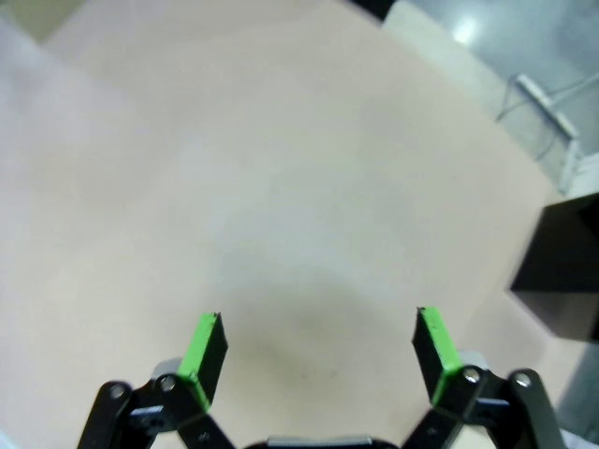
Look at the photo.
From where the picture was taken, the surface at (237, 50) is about 0.29 metres away.
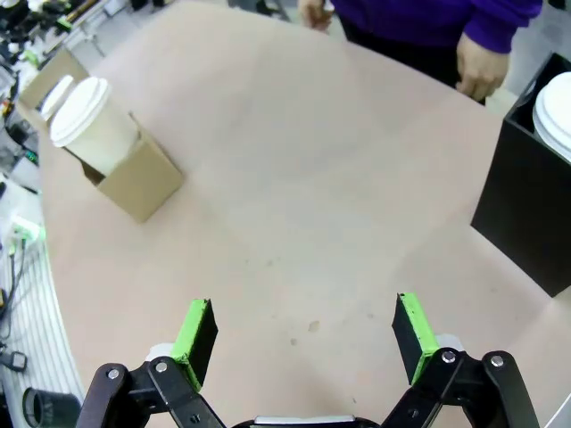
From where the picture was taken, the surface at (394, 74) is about 0.39 metres away.
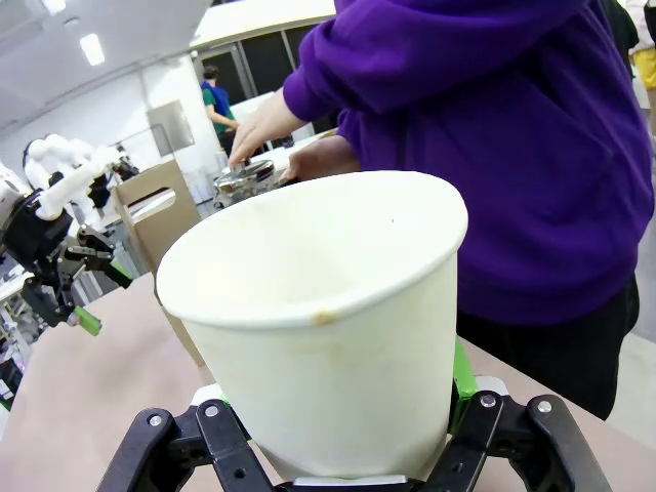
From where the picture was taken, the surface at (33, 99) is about 3.64 metres away.
